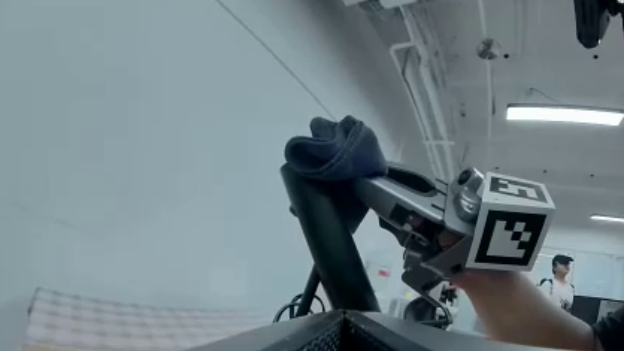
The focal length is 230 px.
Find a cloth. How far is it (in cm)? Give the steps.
Location: (332, 147)
Edges: (285, 152), (379, 147)
Size in the image = sqrt((379 - 285)^2 + (152 - 147)^2) = 94 px
Real size: about 8.8 cm
Distance = focal length * real size / size in the image = 230 * 8.8 / 94 = 21.5 cm
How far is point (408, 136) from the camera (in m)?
3.205
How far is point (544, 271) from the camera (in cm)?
368.3
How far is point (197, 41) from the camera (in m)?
0.808
